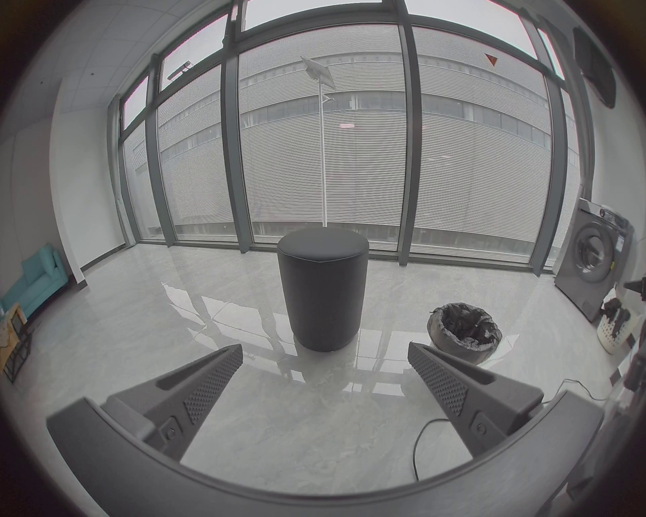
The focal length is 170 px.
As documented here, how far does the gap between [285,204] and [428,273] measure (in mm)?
1289

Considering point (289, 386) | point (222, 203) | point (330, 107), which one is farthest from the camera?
point (222, 203)

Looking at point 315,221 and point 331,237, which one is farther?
point 315,221

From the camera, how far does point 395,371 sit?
1.899 ft

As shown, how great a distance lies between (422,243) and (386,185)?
0.562 metres

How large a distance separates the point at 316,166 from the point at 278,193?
0.403 meters

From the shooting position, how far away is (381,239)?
138.9 centimetres

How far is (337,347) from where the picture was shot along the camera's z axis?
26.39 inches

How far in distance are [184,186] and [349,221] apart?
1.920m

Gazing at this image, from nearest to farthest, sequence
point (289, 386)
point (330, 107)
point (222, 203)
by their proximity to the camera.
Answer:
point (289, 386) → point (330, 107) → point (222, 203)

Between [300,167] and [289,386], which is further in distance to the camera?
[300,167]

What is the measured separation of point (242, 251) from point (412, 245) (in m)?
1.564

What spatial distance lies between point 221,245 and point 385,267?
1670mm

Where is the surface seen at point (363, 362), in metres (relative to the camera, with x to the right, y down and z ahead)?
(0.163, 0.411, 0.629)

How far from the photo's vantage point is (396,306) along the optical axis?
2.982ft

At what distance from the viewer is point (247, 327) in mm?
803

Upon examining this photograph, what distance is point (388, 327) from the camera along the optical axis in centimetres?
78.3

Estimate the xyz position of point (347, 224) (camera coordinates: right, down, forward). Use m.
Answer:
(0.198, -0.290, 1.408)

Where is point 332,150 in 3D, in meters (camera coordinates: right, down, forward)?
(0.067, -0.817, 1.169)

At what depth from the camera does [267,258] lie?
59.36 inches

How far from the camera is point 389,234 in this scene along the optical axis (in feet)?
4.441

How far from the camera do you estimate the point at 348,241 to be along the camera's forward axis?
57.8cm

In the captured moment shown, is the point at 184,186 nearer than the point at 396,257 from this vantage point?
No
